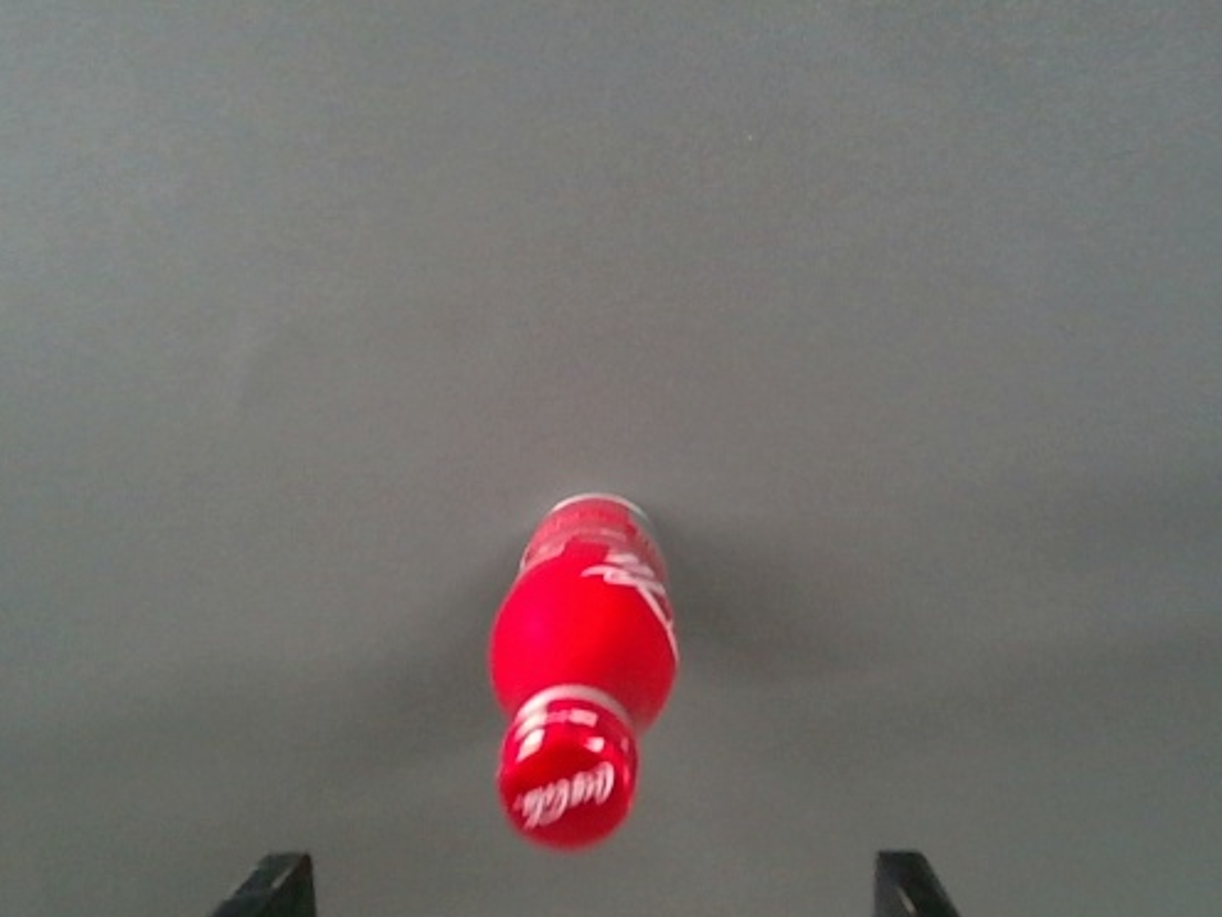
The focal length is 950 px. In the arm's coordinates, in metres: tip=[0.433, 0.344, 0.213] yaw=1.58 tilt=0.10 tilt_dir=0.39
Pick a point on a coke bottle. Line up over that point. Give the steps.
Coke bottle: at (580, 634)
Where the gripper would land: (590, 735)
Error right in the image ≈ -0.003 m
Error up in the image ≈ 0.011 m
Image right, in the arm's axes = (cos(yaw), sin(yaw)) = (cos(1.58), sin(1.58)) = (-0.009, 1.000)
Image up, in the arm's axes = (-sin(yaw), cos(yaw)) = (-1.000, -0.009)
Move = error right × image right + error up × image up = -0.003 × (-0.009, 1.000) + 0.011 × (-1.000, -0.009) = (-0.011, -0.003) m
New position = tip + move = (0.433, 0.344) + (-0.011, -0.003) = (0.422, 0.341) m
Length of the move = √((-0.011)² + (-0.003)²) = 0.011 m
Lined up already (within 0.02 m)? 0.011 < 0.02, so yes
